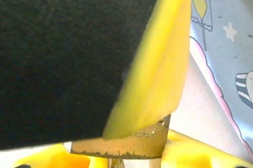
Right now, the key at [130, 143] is 0.030 m from the gripper tips.
